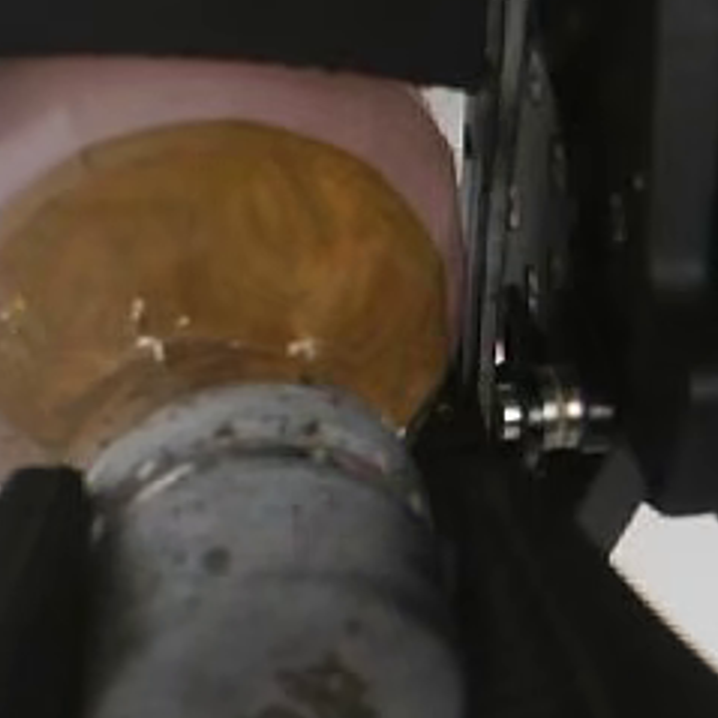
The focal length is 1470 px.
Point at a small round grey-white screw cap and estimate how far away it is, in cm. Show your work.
Position in the image: (262, 653)
Edges: (97, 620), (452, 620)
Apparent size = 452 − 97 = 355 px
Physical size ≈ 2.5 cm
Distance from the camera = focal length × physical size ÷ apparent size = 1470 × 2.5 ÷ 355 = 10.4 cm
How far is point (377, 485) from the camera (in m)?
0.11
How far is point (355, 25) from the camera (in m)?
0.13
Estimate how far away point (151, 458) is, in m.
0.11
